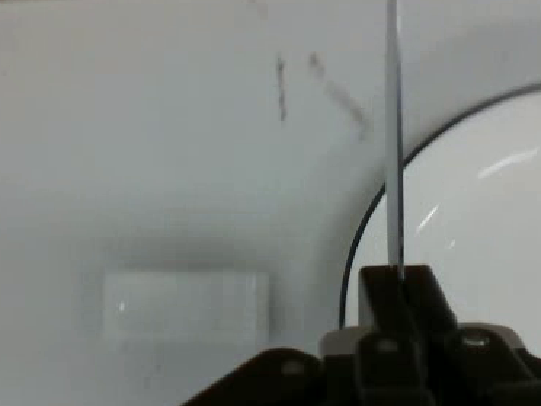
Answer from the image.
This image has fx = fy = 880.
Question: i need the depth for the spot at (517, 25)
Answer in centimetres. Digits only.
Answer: 36.3

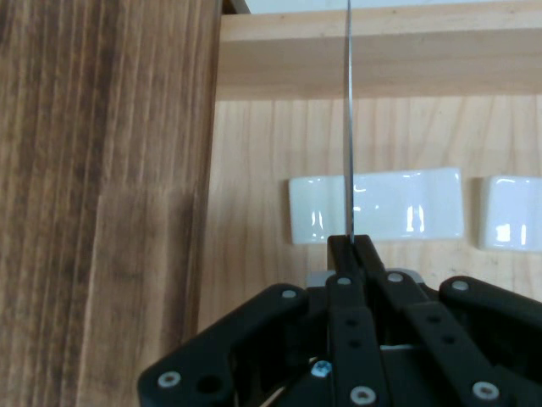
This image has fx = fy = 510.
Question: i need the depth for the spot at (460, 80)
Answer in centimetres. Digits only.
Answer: 30.4

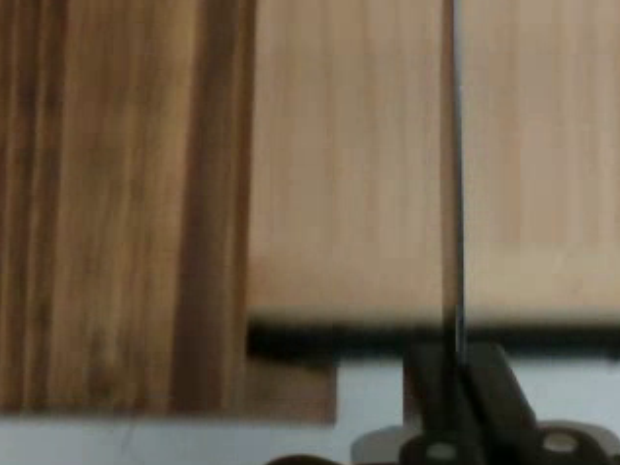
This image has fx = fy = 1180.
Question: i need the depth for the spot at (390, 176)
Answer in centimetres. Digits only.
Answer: 39.8

